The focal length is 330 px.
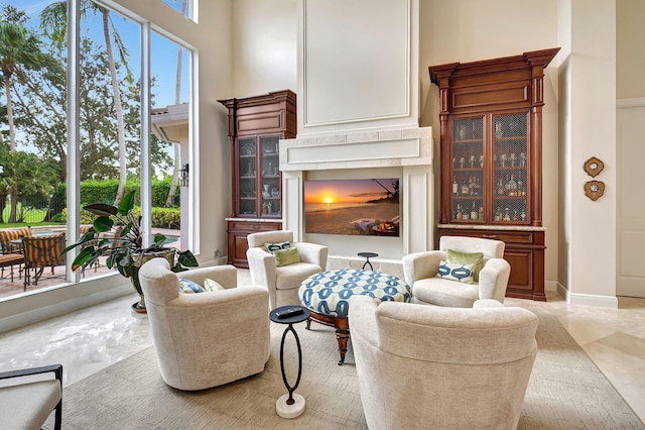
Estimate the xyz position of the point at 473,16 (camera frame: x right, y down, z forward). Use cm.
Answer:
(217, -285, 470)

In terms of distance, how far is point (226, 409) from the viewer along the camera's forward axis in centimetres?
196

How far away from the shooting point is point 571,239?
3.88 metres

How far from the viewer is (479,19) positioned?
467cm

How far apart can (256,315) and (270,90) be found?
4.88m

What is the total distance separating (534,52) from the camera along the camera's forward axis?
3.92 m

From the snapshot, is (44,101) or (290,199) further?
(290,199)

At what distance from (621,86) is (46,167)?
274 inches

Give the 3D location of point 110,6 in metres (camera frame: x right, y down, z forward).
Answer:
(-2.72, -2.67, 4.18)

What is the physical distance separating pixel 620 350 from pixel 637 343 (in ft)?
0.96

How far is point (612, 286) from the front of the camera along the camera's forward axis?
12.2 ft

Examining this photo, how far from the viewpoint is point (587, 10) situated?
3812 millimetres

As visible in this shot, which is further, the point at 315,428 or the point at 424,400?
the point at 315,428

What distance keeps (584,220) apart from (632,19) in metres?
2.61

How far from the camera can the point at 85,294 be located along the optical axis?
12.7 ft

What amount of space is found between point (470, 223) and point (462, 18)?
299 cm

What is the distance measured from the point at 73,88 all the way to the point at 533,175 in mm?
5667

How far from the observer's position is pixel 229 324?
209 centimetres

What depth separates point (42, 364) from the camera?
2496 mm

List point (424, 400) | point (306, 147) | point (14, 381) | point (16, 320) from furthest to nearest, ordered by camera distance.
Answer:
point (306, 147), point (16, 320), point (14, 381), point (424, 400)

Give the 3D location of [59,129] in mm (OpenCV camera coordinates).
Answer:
(-3000, -973, 3723)

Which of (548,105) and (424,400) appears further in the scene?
(548,105)

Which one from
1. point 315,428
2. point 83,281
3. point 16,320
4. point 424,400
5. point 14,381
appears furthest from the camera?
point 83,281
